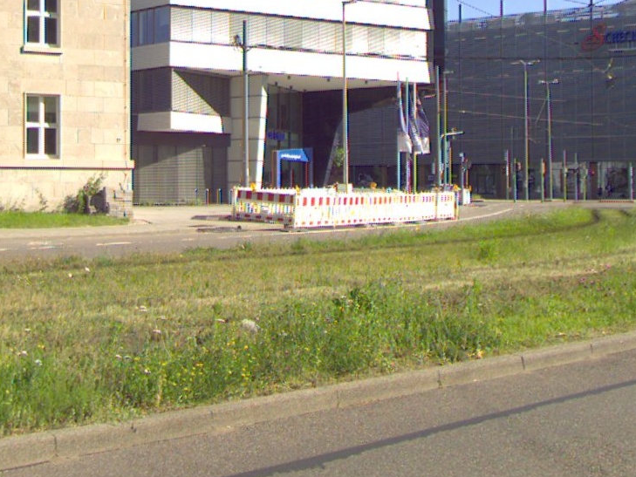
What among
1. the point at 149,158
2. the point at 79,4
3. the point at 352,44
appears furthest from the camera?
the point at 352,44

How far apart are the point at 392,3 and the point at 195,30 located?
15.7 m

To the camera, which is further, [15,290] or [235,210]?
[235,210]

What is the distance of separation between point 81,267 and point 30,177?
14.6 m

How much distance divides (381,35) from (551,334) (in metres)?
54.3

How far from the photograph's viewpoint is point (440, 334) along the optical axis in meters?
7.41

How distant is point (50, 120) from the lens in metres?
32.3

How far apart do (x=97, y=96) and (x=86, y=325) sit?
2116cm

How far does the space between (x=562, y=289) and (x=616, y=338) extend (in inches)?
87.4

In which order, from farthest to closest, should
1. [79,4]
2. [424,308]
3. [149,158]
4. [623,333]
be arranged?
[149,158] > [79,4] > [623,333] > [424,308]

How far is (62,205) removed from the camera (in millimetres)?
26855

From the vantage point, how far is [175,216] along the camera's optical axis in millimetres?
27145

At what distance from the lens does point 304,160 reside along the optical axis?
206 ft

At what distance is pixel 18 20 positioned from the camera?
2577 centimetres

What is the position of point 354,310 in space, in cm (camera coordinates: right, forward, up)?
(26, 698, -53)

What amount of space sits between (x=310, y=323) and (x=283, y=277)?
4676 millimetres

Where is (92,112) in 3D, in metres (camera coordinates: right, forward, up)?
(-7.38, 27.26, 3.95)

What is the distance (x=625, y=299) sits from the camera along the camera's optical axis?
965cm

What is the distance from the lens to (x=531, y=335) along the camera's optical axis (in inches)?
311

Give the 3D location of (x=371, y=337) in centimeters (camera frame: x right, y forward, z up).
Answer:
(38, 684, -72)

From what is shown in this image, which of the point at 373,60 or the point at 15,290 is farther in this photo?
the point at 373,60

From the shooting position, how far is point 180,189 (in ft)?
181

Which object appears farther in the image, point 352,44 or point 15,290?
point 352,44
